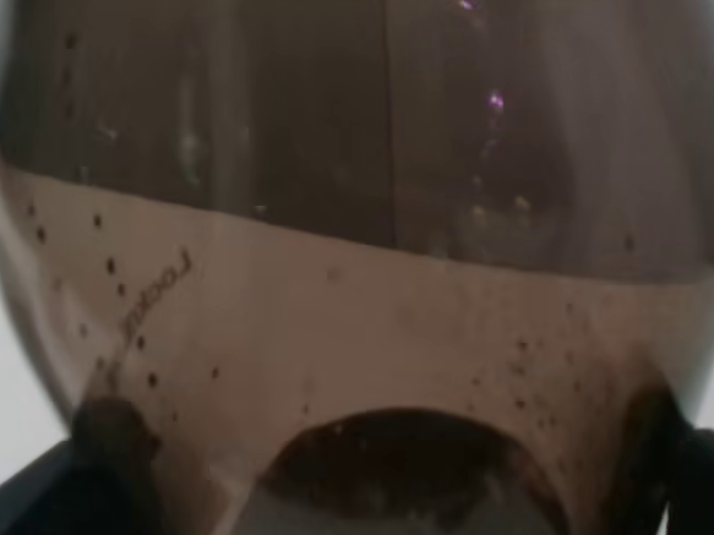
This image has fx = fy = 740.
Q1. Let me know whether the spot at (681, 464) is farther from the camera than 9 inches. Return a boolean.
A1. false

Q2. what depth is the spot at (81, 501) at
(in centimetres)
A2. roughly 10.6 centimetres

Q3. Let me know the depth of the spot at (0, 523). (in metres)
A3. roughly 0.090 metres

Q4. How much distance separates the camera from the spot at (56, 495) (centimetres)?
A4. roughly 9.9 centimetres

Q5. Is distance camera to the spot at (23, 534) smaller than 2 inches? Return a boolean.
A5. false

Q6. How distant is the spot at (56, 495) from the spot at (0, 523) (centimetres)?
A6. roughly 1.0 centimetres

